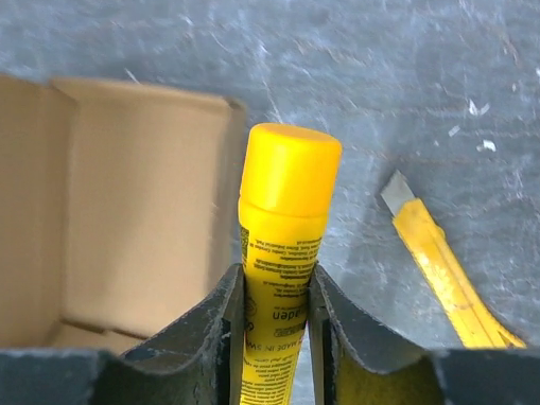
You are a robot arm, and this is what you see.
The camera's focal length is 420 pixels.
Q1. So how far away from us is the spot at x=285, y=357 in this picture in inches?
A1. 5.5

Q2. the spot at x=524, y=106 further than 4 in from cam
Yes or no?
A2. Yes.

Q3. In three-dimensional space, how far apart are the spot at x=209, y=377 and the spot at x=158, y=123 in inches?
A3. 10.5

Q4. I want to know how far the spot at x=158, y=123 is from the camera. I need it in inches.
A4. 12.1

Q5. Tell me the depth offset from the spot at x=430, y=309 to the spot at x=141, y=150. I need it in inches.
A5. 1.7

